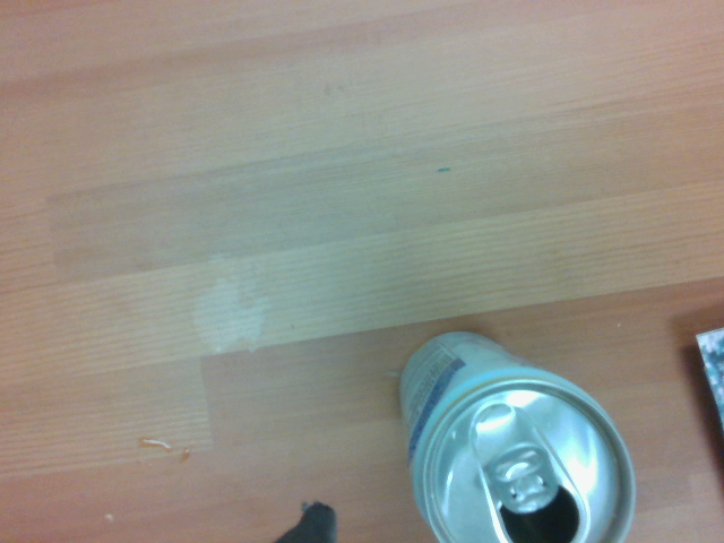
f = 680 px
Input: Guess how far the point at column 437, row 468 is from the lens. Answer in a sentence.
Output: Along the camera's viewing axis, the point at column 437, row 468 is 17.6 centimeters out.
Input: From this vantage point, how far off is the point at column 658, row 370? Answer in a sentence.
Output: The point at column 658, row 370 is at a depth of 30.9 centimeters.
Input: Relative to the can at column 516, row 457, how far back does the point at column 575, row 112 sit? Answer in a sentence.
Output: Measured from the camera, the point at column 575, row 112 sits behind the can at column 516, row 457 by 14.4 centimeters.
